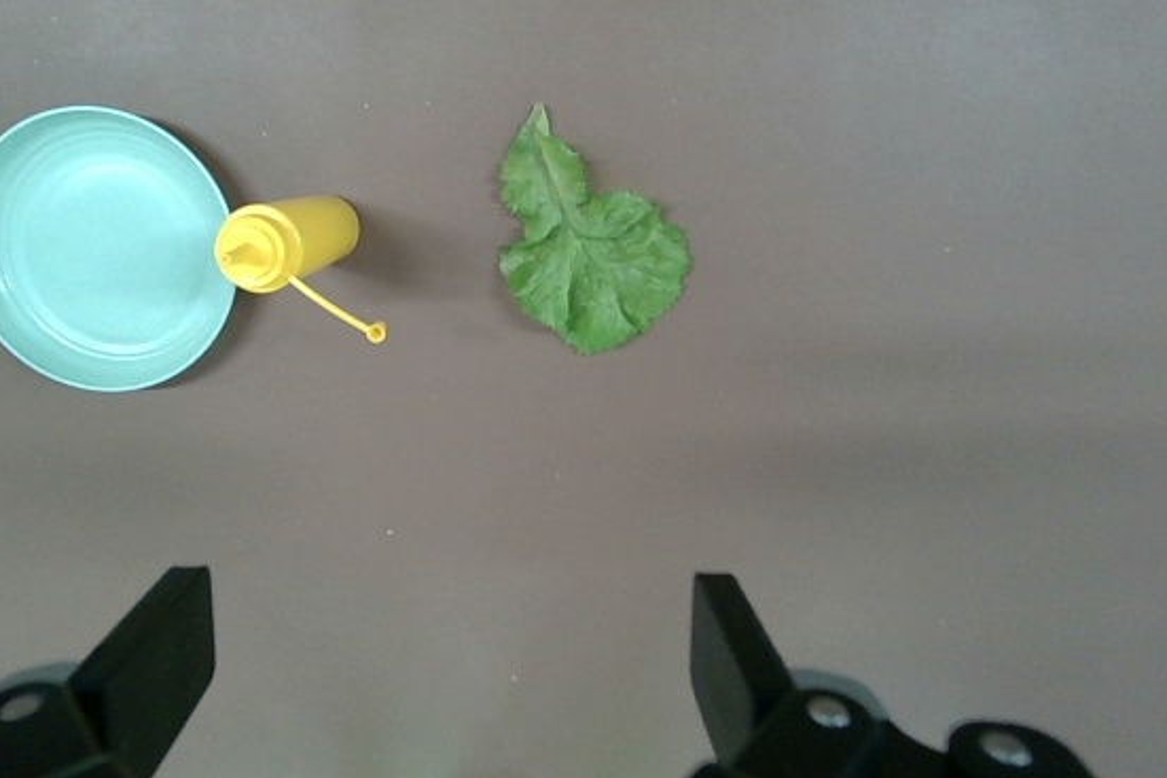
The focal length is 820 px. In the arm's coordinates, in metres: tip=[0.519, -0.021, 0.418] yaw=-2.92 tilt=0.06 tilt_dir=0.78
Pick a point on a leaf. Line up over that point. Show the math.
Leaf: pixel (600, 266)
Going straight down, the gripper lands at: (524, 290)
Gap right in the picture ≈ 0.053 m
Gap up in the picture ≈ 0.017 m
Picture right, in the arm's axes = (cos(yaw), sin(yaw)) = (cos(-2.92), sin(-2.92)) = (-0.976, -0.220)
Picture up, in the arm's axes = (-sin(yaw), cos(yaw)) = (0.220, -0.976)
Move = gap right × picture right + gap up × picture up = 0.053 × (-0.976, -0.220) + 0.017 × (0.220, -0.976) = (-0.048, -0.028) m
Goal = tip + move = (0.519, -0.021) + (-0.048, -0.028) = (0.471, -0.049) m
Distance to move = √((-0.048)² + (-0.028)²) = 0.056 m
Lined up before moving (within 0.02 m)? 0.056 ≥ 0.02, so no
